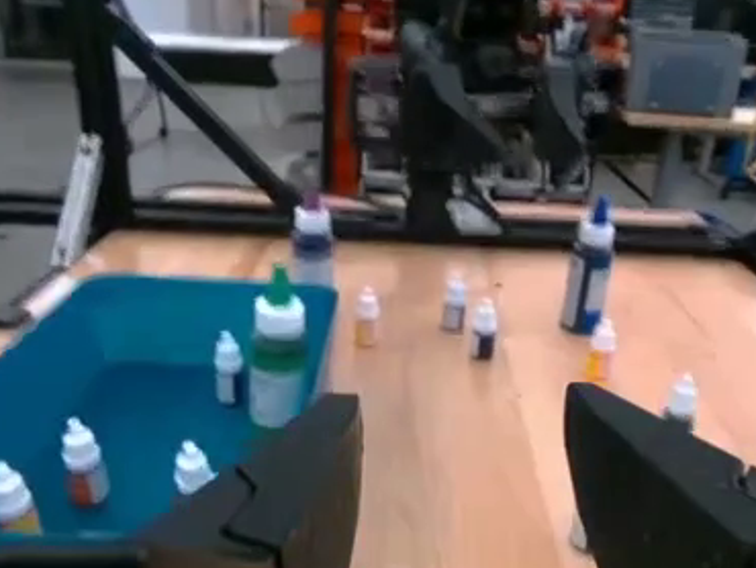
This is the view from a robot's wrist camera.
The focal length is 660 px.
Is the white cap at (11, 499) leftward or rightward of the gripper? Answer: Left!
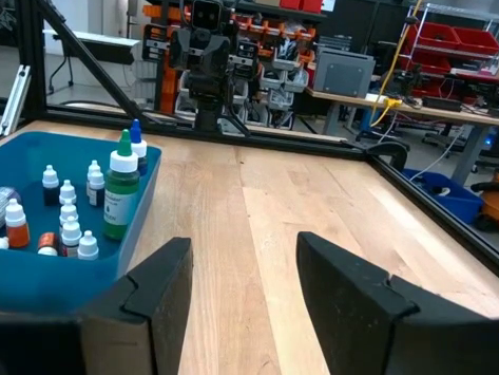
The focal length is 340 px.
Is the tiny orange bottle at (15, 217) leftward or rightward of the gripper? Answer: Left!
